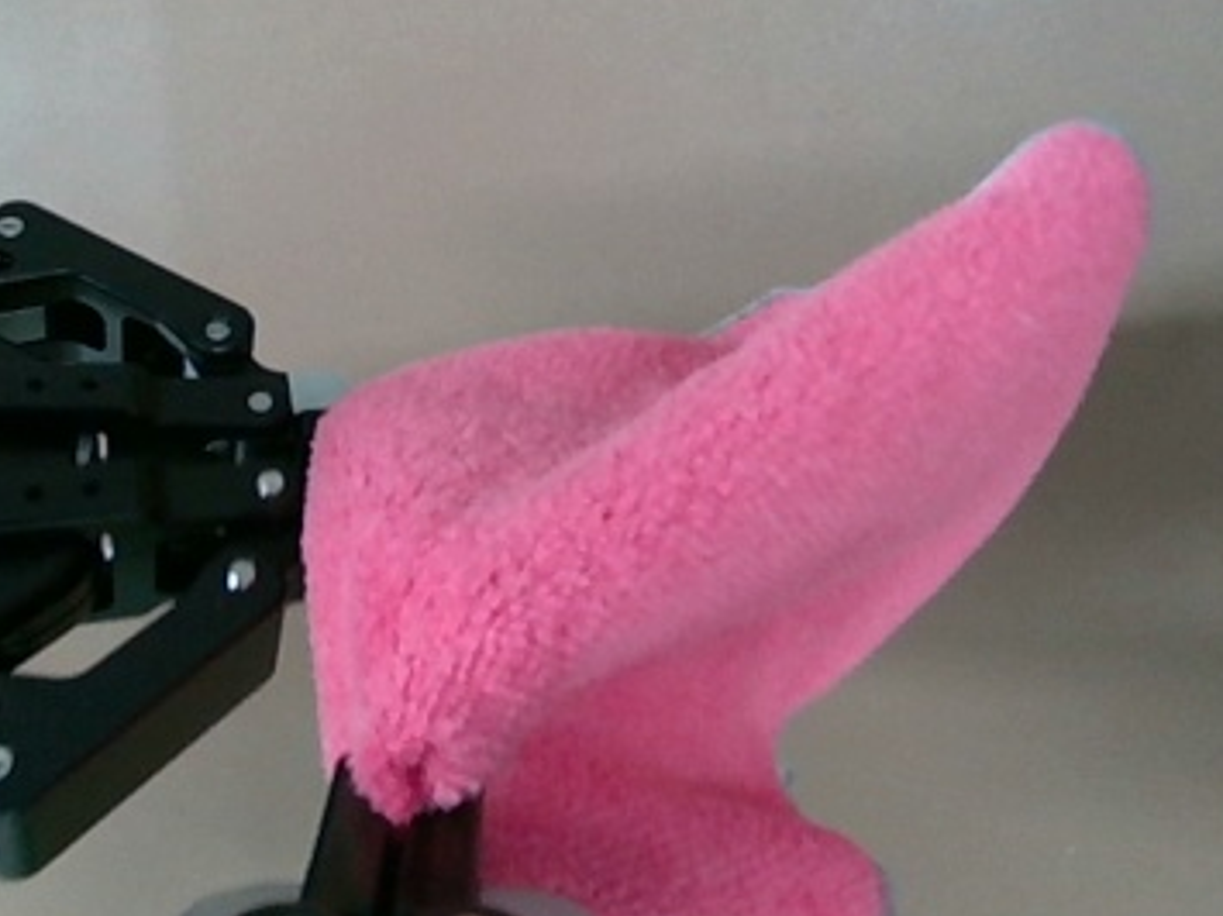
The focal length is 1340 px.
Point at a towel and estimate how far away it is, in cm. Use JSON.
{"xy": [601, 552], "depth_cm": 15.5}
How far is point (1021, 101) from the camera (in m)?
0.42
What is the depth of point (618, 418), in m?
0.17
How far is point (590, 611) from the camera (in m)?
0.15
